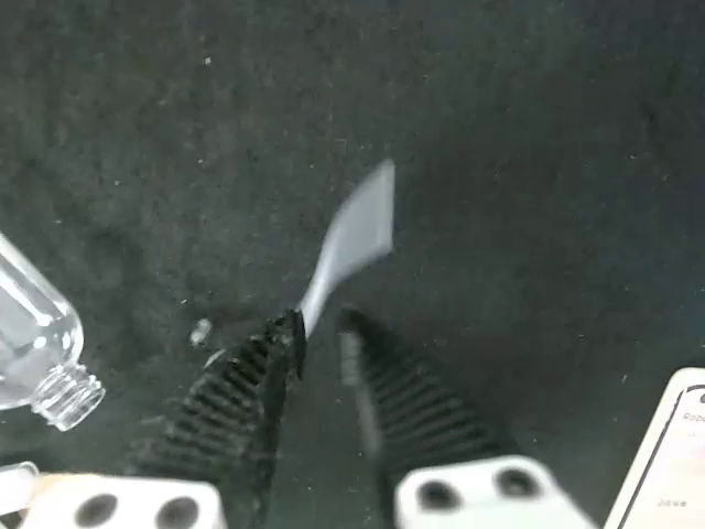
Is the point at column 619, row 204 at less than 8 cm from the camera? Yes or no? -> No
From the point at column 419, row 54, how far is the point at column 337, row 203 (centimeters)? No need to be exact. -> Around 6 cm.
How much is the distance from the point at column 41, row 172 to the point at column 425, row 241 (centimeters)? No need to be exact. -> Around 13 cm, point to point.
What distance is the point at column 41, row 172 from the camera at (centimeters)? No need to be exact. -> I'd estimate 17 cm.
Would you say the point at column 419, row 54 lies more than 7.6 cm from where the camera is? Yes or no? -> Yes
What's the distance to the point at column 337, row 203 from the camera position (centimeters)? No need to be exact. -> That's 18 cm.
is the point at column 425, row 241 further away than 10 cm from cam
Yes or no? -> Yes
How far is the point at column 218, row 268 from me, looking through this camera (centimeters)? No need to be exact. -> 18 cm, roughly.
